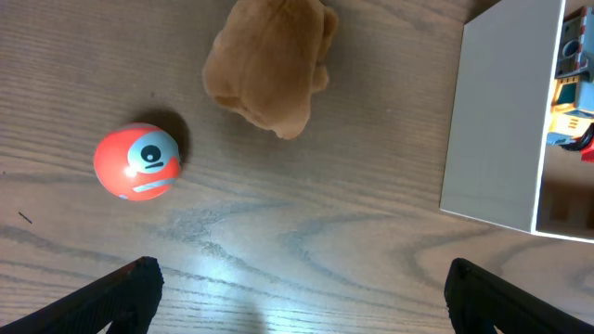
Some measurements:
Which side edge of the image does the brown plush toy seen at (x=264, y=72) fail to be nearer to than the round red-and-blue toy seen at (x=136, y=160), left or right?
left

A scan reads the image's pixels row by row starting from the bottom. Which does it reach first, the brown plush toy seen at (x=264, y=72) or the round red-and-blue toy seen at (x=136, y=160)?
the round red-and-blue toy

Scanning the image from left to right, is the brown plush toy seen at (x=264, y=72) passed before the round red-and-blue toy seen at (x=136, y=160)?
no

